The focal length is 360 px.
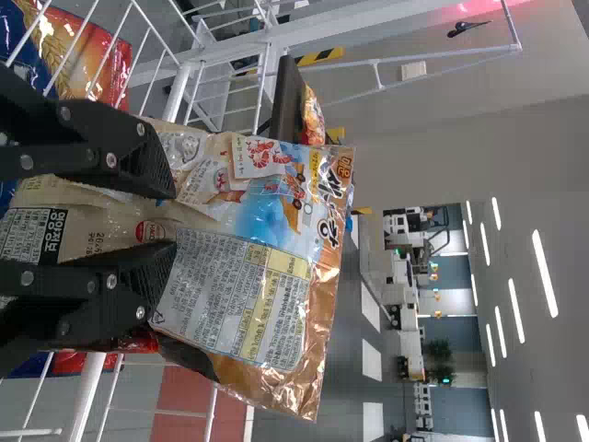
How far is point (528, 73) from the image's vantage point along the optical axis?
60.39 inches

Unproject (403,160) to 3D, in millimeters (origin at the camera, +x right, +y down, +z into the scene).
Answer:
(545, -303, 1885)

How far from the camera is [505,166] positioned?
1.85 metres

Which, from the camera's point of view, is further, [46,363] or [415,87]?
[415,87]

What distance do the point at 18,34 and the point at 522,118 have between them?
1.78 m

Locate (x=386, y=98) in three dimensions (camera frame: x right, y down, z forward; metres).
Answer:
(0.428, -0.587, 1.753)

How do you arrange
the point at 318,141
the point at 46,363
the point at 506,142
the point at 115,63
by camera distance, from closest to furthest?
the point at 46,363 → the point at 115,63 → the point at 318,141 → the point at 506,142

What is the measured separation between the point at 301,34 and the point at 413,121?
1473mm

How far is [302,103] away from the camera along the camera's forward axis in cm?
130.9

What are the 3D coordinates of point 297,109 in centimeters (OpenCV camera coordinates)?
(-0.3, -38.6, 127.1)

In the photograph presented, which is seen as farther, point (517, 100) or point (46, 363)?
point (517, 100)

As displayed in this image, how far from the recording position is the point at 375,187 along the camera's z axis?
211.7 cm

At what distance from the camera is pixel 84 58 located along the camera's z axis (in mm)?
283

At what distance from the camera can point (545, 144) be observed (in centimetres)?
168.0

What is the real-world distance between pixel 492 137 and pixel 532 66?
1.059 feet

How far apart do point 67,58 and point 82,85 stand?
2.0cm

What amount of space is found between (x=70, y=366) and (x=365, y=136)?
1671 mm

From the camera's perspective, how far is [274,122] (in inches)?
45.11

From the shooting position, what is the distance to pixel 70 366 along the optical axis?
24.6 cm

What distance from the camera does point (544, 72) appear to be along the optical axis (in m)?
1.51

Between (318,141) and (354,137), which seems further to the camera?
(354,137)

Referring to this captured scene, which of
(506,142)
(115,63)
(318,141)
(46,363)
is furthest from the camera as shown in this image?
(506,142)

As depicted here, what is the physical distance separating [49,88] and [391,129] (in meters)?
1.63
